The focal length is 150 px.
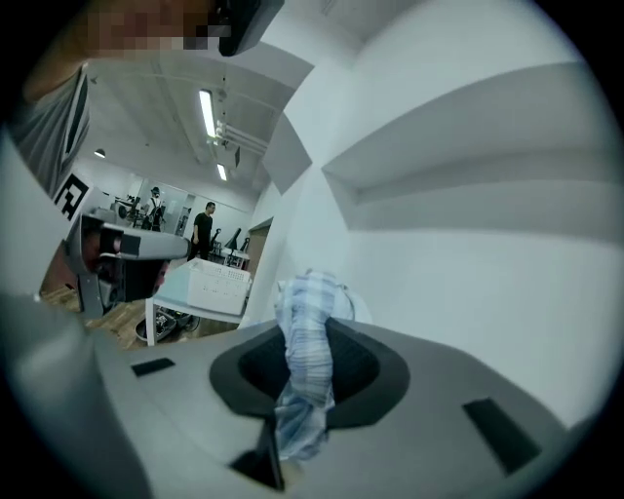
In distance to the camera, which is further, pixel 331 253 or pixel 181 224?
pixel 181 224

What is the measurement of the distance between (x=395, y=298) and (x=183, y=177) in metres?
6.036

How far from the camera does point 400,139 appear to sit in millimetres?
225

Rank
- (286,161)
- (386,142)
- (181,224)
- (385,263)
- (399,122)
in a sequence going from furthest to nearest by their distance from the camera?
(181,224) > (286,161) > (385,263) > (386,142) > (399,122)

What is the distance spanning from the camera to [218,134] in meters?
1.953

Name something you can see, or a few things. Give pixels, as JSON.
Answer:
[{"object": "cloth", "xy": [304, 365]}]

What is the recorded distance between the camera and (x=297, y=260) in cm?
41.1

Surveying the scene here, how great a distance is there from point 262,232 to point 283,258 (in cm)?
198.1

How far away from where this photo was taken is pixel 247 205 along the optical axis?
4700 mm

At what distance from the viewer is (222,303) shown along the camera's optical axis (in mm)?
698

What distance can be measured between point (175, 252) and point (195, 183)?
5672mm

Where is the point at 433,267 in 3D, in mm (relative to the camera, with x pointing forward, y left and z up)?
(229, -225, -37)

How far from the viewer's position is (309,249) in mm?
425

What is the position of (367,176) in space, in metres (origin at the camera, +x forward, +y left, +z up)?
(0.389, -0.158, 0.206)

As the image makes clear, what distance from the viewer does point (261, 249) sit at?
6.297ft

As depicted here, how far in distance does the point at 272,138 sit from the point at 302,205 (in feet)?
1.122

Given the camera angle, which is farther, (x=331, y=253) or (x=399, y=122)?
(x=331, y=253)

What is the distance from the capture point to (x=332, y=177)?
44.0cm
